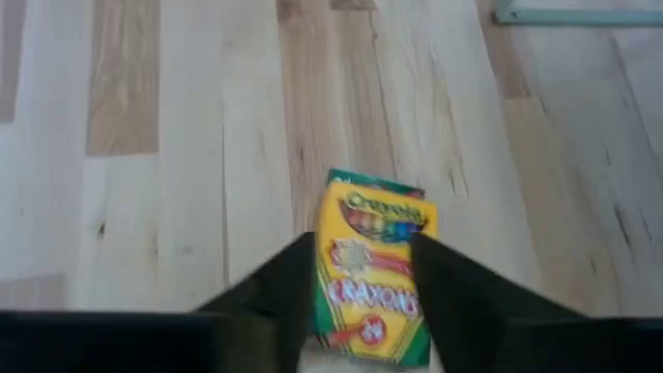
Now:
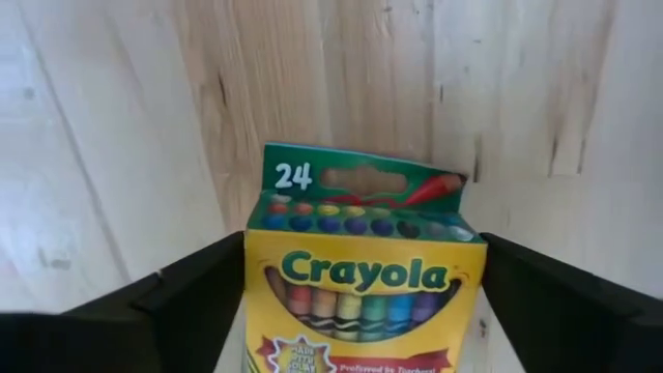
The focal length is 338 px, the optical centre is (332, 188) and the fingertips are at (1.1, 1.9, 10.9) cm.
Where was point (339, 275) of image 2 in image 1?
[374, 206]
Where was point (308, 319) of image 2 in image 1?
[357, 227]
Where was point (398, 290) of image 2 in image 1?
[401, 218]
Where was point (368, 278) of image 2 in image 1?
[387, 209]
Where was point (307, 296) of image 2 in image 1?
[358, 215]
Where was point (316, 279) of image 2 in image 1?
[363, 206]
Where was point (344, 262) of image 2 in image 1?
[376, 200]
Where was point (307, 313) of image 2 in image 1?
[357, 223]
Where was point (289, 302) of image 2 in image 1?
[349, 217]
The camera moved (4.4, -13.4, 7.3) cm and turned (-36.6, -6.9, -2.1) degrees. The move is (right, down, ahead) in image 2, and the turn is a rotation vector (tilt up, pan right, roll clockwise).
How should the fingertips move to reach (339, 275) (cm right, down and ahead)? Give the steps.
In image 1: (374, 206)
Lens distortion: small
With the camera's turn undone = (374, 206) rotated by (36.6, 6.9, 2.1) degrees = (434, -36)
Shift in y = -36 - 275 = -311 px
Pixels from centre = -36 - 188 = -224 px
Depth = (focal length × move down - pixels from centre × move ahead) / shift = (338 × (-13.4) - (-224) × 7.3) / (-311) = (-4529.2 - (-1635.2)) / (-311) = -2894 / (-311) = 9.3 cm
Right of the camera = (x - centre x) × depth / focal length = (339 - 332) × 9.3 / 338 = 0.2 cm
Down from the camera = (y - centre y) × depth / focal length = (275 - 188) × 9.3 / 338 = 2.4 cm
Offset = (right, down, depth) - fingertips = (0.2, 2.4, 9.3) - (1.1, 1.9, 10.9) = (-0.9, 0.5, -1.6) cm
Between the fingers? yes
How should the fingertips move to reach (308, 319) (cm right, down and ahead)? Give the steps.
In image 1: (357, 227)
Lens distortion: small
With the camera's turn undone = (357, 227) rotated by (36.6, 6.9, 2.1) degrees = (410, -7)
Shift in y = -7 - 319 = -326 px
Pixels from centre = -7 - 188 = -195 px
Depth = (focal length × move down - pixels from centre × move ahead) / shift = (338 × (-13.4) - (-195) × 7.3) / (-326) = (-4529.2 - (-1423.5)) / (-326) = -3105.7 / (-326) = 9.5 cm
Right of the camera = (x - centre x) × depth / focal length = (308 - 332) × 9.5 / 338 = -0.7 cm
Down from the camera = (y - centre y) × depth / focal length = (319 - 188) × 9.5 / 338 = 3.7 cm
Offset = (right, down, depth) - fingertips = (-0.7, 3.7, 9.5) - (1.1, 1.9, 10.9) = (-1.8, 1.8, -1.4) cm
Between the fingers? maybe
